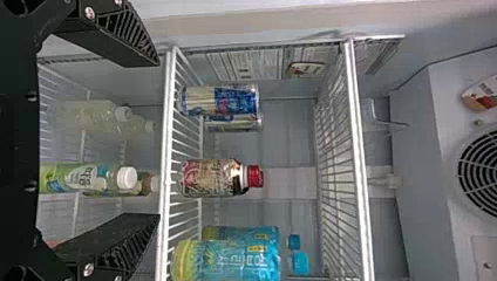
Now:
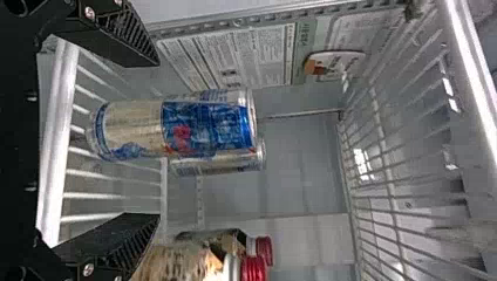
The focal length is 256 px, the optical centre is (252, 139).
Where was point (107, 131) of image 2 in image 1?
[187, 100]
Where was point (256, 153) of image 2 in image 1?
[257, 121]
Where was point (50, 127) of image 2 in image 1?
[166, 96]
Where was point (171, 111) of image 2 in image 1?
[219, 92]
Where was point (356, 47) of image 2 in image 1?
[319, 61]
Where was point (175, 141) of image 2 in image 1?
[220, 106]
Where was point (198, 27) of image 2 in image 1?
[230, 48]
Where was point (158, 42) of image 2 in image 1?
[208, 54]
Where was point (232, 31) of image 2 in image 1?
[249, 51]
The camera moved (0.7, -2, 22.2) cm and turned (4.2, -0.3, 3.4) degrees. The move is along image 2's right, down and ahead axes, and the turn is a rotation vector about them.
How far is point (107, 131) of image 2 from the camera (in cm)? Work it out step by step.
Match in image 1: (187, 100)
Lens distortion: small
Without the rotation = (187, 100) rotated by (-4.2, 0.3, -3.4) degrees = (187, 123)
Parallax in x = 187 - 107 = 80 px
Pixels from centre = 187 - 252 = -65 px
Depth = (focal length · move right - pixels from centre · move ahead) / parallax = (256 · 0.7 - (-65) · 22.2) / 80 = (179.2 - (-1443)) / 80 = 1622.2 / 80 = 20.3 cm
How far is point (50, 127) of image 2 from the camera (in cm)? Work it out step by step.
Match in image 1: (166, 96)
Lens distortion: small
Without the rotation = (166, 96) rotated by (-4.2, 0.3, -3.4) degrees = (166, 120)
Parallax in x = 166 - 50 = 116 px
Pixels from centre = 166 - 252 = -86 px
Depth = (focal length · move right - pixels from centre · move ahead) / parallax = (256 · 0.7 - (-86) · 22.2) / 116 = (179.2 - (-1909.2)) / 116 = 2088.4 / 116 = 18.0 cm
